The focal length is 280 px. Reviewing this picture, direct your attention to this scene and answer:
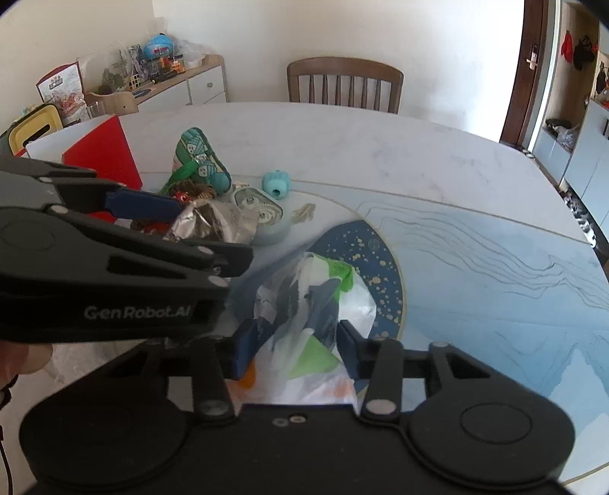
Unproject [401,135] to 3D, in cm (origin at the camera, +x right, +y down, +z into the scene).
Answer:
(16.5, -19.9, 40.3)

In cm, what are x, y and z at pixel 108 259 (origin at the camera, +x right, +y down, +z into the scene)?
(-5.3, 0.0, 6.6)

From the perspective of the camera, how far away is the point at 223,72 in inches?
40.94

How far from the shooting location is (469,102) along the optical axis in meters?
0.907

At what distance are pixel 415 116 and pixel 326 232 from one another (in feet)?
3.573

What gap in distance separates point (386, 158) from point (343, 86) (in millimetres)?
837

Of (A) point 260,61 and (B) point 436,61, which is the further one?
(A) point 260,61

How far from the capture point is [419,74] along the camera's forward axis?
2.918ft

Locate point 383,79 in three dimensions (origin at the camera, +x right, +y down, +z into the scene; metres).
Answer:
(0.318, -0.675, 0.870)

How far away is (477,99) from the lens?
88.3 cm

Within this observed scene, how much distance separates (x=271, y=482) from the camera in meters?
0.037

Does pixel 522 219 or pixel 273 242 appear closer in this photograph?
pixel 273 242

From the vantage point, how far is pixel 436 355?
0.263 ft

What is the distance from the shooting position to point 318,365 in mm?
115

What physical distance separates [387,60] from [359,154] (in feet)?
2.890

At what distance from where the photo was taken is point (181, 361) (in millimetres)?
78

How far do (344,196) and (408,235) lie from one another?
3.20 inches

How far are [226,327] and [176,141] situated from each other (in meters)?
0.376

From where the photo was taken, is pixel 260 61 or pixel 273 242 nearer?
pixel 273 242

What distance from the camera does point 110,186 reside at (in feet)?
0.420

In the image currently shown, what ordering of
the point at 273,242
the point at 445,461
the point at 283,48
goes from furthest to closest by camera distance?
the point at 283,48 → the point at 273,242 → the point at 445,461

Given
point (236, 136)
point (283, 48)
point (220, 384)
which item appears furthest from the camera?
point (283, 48)

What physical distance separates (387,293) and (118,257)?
0.184 m
